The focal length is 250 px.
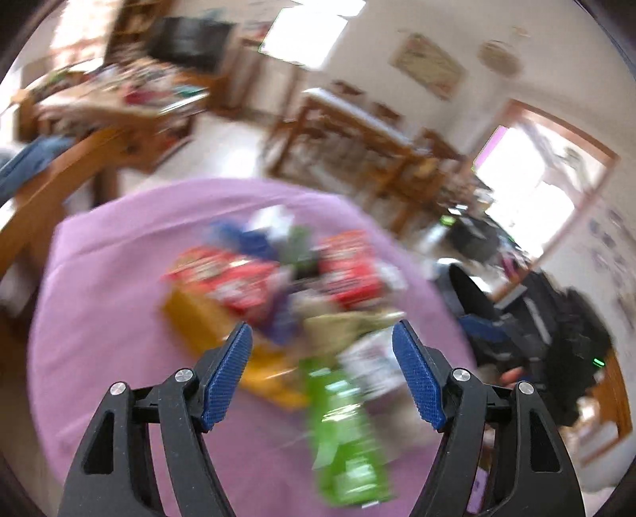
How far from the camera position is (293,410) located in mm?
193

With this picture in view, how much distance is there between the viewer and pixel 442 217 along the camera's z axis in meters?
3.214

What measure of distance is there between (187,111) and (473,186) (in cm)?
311.4

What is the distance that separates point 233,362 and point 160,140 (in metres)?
1.825

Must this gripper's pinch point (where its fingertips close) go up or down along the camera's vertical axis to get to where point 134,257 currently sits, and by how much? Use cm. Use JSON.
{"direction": "up", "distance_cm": 4.6}

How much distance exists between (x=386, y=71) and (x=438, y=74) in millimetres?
819

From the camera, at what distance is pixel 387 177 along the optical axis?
1856mm

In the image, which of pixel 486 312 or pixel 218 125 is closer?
pixel 486 312

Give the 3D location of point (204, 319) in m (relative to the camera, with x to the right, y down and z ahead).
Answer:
(-0.096, 0.043, 0.184)

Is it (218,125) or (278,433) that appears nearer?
(278,433)

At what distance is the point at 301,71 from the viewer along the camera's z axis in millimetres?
1657

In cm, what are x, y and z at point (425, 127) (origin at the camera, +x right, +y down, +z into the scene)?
(164.6, -217.1, 309.6)

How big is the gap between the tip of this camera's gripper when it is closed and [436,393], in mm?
74

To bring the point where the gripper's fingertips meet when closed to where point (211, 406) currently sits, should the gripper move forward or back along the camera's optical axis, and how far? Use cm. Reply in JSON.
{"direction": "back", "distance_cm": 6.6}

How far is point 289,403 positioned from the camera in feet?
0.639

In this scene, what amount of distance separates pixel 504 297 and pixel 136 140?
3.123 meters

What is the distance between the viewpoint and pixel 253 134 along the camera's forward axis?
2540 mm

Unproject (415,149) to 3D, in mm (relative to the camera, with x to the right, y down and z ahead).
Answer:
(725, -890, 1600)

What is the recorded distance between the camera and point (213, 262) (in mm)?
216

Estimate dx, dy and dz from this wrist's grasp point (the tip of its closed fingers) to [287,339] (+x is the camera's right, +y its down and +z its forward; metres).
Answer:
(-0.030, 0.033, 0.093)

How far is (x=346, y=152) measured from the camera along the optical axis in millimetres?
2945

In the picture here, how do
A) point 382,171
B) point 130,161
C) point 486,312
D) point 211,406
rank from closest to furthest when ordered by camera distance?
point 211,406 < point 486,312 < point 130,161 < point 382,171

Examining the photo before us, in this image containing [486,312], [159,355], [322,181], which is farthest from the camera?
[322,181]

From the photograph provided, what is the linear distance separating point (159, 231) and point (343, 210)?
35.0 cm

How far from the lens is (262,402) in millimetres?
187

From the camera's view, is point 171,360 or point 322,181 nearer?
point 171,360

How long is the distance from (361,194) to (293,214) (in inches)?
93.66
